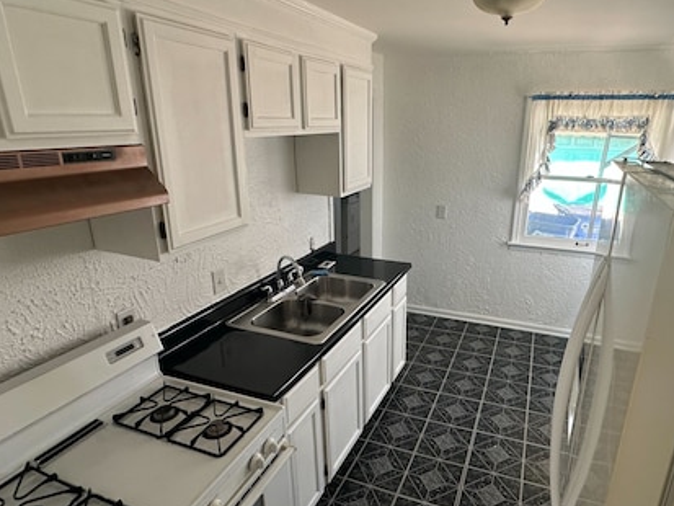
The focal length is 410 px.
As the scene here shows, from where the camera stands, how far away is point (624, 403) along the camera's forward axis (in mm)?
551

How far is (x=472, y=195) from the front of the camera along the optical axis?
342cm

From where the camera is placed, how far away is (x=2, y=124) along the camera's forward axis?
3.29 feet

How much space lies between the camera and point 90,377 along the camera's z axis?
4.75ft

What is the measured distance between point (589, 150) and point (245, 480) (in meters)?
3.15

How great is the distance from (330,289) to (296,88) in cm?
119

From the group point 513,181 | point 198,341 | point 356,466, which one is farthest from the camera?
point 513,181

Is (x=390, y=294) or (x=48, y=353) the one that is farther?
(x=390, y=294)

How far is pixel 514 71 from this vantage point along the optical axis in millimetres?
3005

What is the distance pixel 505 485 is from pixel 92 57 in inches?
95.9

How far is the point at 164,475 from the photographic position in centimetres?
123

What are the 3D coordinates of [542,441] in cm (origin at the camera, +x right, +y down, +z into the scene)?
(123, 112, 228)

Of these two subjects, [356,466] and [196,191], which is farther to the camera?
[356,466]

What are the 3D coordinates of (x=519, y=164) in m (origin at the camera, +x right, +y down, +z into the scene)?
(1.50, -0.72, 3.16)

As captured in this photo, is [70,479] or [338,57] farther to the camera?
[338,57]

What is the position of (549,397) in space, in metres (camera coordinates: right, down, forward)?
(1.46, 0.99, 2.62)

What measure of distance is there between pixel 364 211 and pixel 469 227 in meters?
0.93

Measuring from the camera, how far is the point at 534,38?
2.52 metres

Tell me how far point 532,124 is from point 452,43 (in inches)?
35.3

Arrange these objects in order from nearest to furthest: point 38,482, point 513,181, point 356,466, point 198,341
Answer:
point 38,482 → point 198,341 → point 356,466 → point 513,181

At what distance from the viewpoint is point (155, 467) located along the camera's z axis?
4.16ft

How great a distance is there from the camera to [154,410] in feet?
4.92

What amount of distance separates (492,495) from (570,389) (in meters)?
1.31
